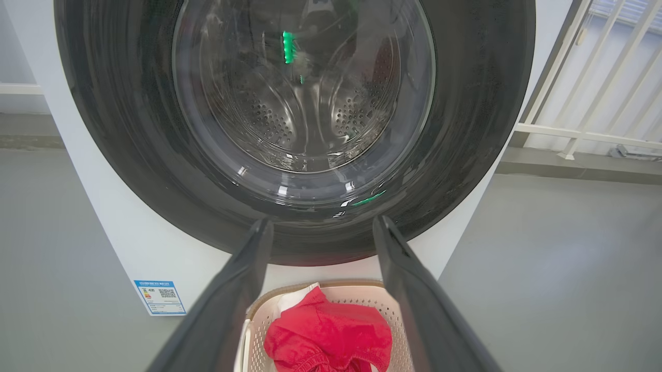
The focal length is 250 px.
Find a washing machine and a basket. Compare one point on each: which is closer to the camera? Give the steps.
Washing machine: pixel (212, 141), depth ≈ 32.1 cm
Basket: pixel (364, 292), depth ≈ 46.5 cm
Depths: 32.1 < 46.5
Closer: washing machine
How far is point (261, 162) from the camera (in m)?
0.35
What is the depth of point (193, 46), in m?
0.26
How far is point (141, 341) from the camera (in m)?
0.45
